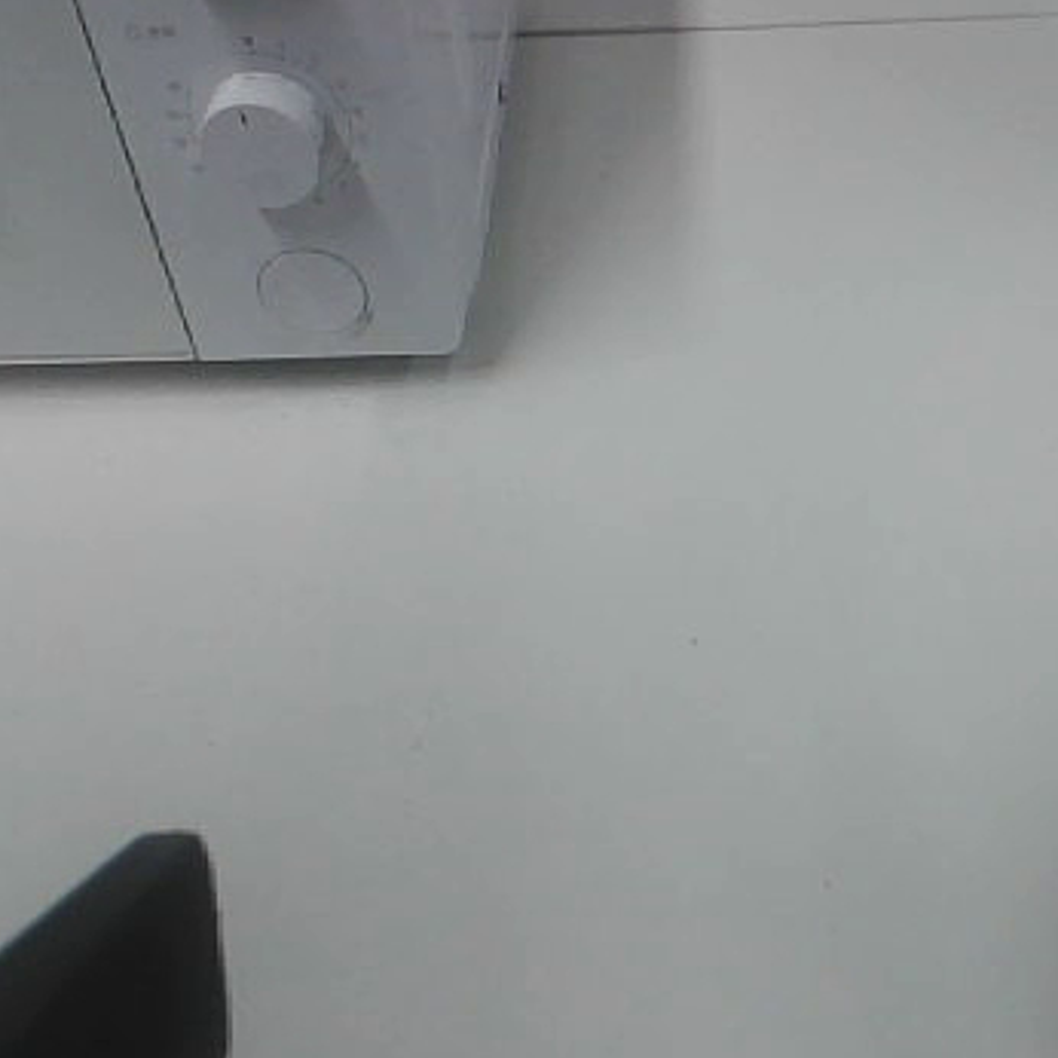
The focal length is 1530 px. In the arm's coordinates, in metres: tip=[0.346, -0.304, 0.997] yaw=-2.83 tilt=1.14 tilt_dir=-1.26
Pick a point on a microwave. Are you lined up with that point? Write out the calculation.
Microwave: pixel (16, 90)
Spot straight below the gripper: below the picture
Gap right in the picture ≈ -0.169 m
Gap up in the picture ≈ 0.339 m
Picture right, in the arm's axes = (cos(yaw), sin(yaw)) = (cos(-2.83), sin(-2.83)) = (-0.952, -0.307)
Picture up, in the arm's axes = (-sin(yaw), cos(yaw)) = (0.307, -0.952)
Move = gap right × picture right + gap up × picture up = -0.169 × (-0.952, -0.307) + 0.339 × (0.307, -0.952) = (0.265, -0.271) m
New position = tip + move = (0.346, -0.304) + (0.265, -0.271) = (0.611, -0.575) m
Length of the move = √(0.265² + (-0.271)²) = 0.379 m
Lined up (within 0.02 m)? 0.379 ≥ 0.02, so no
